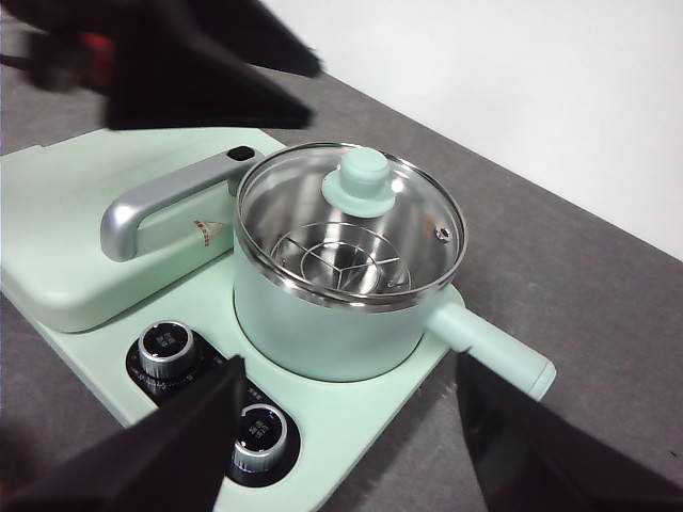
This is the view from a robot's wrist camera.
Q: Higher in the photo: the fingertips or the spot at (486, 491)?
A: The fingertips.
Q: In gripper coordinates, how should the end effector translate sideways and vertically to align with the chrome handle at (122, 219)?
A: Left 0.148 m, down 0.020 m.
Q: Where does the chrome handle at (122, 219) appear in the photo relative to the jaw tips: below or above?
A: Above.
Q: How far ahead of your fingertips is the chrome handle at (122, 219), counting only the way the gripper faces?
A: 0.197 m.
